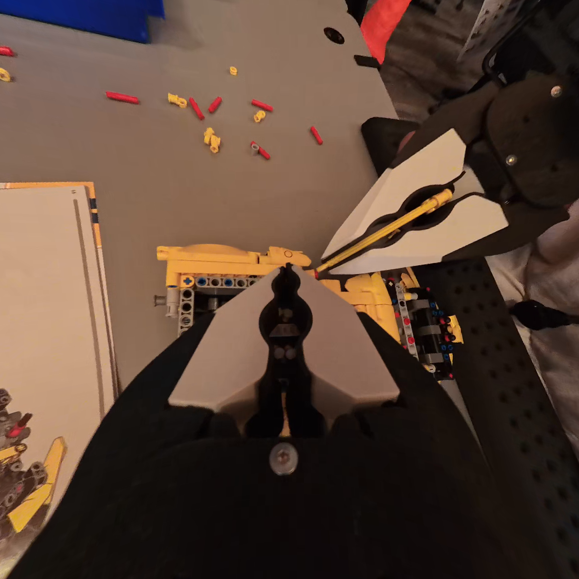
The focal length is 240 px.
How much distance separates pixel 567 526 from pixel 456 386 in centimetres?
13.0

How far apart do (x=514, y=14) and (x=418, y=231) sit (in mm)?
2761

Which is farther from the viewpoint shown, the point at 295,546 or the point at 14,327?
the point at 14,327

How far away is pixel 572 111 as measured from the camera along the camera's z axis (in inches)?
5.14

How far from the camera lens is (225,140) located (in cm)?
24.3

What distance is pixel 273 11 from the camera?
13.37 inches

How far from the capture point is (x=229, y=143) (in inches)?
9.61

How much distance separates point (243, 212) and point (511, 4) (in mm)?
2642

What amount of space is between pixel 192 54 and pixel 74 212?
225mm

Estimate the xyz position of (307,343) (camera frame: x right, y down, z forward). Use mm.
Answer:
(6, 18, 82)

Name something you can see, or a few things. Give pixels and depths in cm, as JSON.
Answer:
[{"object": "worktop", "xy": [156, 162], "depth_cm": 21.2}, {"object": "booklet", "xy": [40, 282], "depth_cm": 15.8}]

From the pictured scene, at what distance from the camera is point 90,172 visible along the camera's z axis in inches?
7.52

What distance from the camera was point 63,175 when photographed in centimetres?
18.4

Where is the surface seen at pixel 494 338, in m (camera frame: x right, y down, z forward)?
(0.210, 0.050, 0.249)

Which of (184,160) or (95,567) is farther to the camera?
(184,160)

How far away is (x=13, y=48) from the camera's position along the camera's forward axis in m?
0.202

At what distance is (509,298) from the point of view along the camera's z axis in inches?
11.23

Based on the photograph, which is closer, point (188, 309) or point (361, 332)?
point (361, 332)
